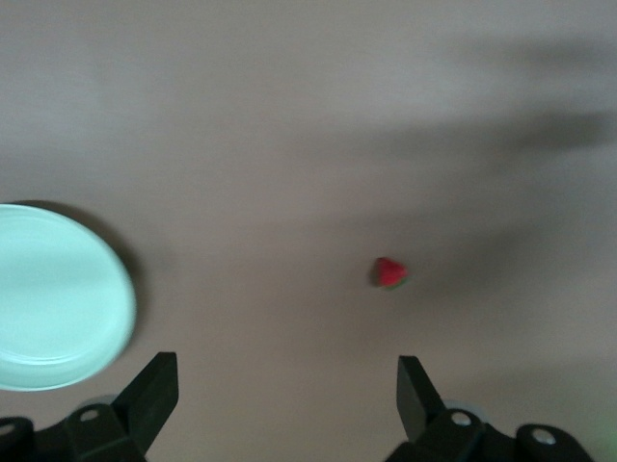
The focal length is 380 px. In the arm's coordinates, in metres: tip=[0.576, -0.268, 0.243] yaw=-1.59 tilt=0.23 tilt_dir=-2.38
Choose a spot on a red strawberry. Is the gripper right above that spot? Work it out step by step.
Red strawberry: pixel (390, 273)
Going straight down, the gripper lands at: (263, 236)
Offset right in the picture: about 0.139 m
Offset up in the picture: about -0.048 m
Picture right, in the arm's axes = (cos(yaw), sin(yaw)) = (cos(-1.59), sin(-1.59)) = (-0.019, -1.000)
Picture up, in the arm's axes = (-sin(yaw), cos(yaw)) = (1.000, -0.019)
Move = offset right * picture right + offset up * picture up = 0.139 * (-0.019, -1.000) + (-0.048) * (1.000, -0.019) = (-0.051, -0.138) m
Target = tip + move = (0.576, -0.268) + (-0.051, -0.138) = (0.525, -0.406) m
Distance to move = sqrt((-0.051)^2 + (-0.138)^2) = 0.147 m
Lined up (within 0.02 m)? 0.147 >= 0.02, so no
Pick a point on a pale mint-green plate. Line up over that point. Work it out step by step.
Pale mint-green plate: pixel (67, 297)
Going straight down, the gripper lands at: (263, 236)
Offset right in the picture: about -0.203 m
Offset up in the picture: about -0.051 m
Picture right, in the arm's axes = (cos(yaw), sin(yaw)) = (cos(-1.59), sin(-1.59)) = (-0.019, -1.000)
Picture up, in the arm's axes = (-sin(yaw), cos(yaw)) = (1.000, -0.019)
Move = offset right * picture right + offset up * picture up = -0.203 * (-0.019, -1.000) + (-0.051) * (1.000, -0.019) = (-0.047, 0.204) m
Target = tip + move = (0.576, -0.268) + (-0.047, 0.204) = (0.529, -0.064) m
Distance to move = sqrt((-0.047)^2 + 0.204^2) = 0.209 m
Lined up before moving (within 0.02 m)? 0.209 >= 0.02, so no
